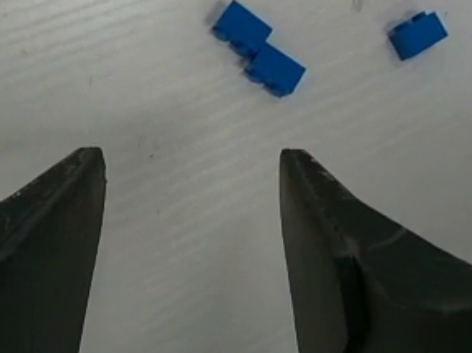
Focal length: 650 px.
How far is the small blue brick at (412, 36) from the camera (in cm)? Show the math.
True size ≈ 1.8 cm
Edge pixels: (394, 47), (440, 22)
Size in the image = √((440 - 394)² + (47 - 22)²) = 52 px
Distance = focal length × true size / size in the image = 650 × 1.8 / 52 = 22.5 cm
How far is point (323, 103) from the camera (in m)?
0.211
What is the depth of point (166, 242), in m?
0.194
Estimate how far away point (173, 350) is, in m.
0.190
